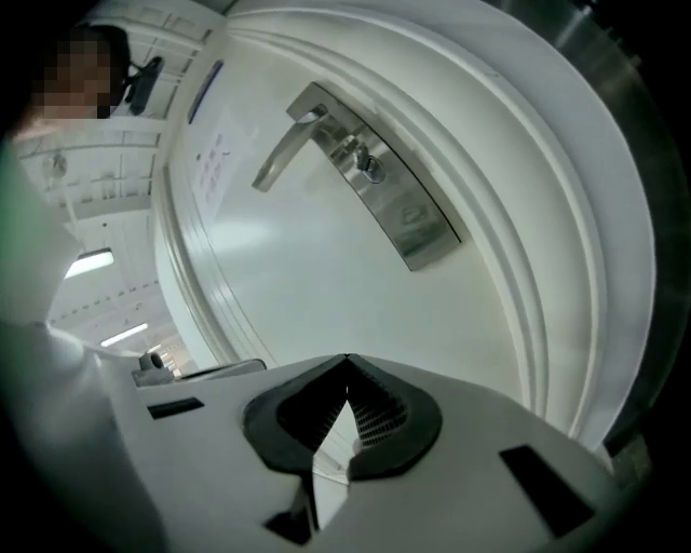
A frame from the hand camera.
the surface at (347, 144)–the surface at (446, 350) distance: 30.7 centimeters
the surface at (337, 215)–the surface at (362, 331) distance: 17.9 centimeters
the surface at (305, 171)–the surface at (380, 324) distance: 25.9 centimeters
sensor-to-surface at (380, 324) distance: 23.5 centimeters
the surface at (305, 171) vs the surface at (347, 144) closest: the surface at (347, 144)
